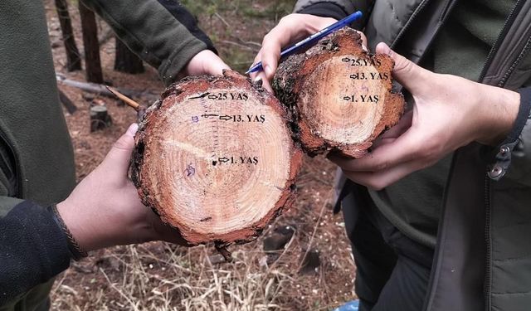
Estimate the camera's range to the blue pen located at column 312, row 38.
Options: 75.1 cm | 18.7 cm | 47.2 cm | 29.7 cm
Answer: 75.1 cm
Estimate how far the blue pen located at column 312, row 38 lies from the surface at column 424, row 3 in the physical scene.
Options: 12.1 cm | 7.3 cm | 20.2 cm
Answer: 12.1 cm
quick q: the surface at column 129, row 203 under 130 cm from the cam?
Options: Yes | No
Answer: Yes
